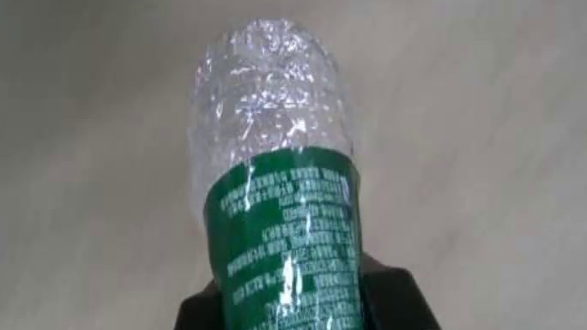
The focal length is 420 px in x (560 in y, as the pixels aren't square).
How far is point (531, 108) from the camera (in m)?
0.435
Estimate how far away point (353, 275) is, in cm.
10.1
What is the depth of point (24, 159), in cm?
35.7
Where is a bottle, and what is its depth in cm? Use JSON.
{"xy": [272, 150], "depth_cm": 10.4}
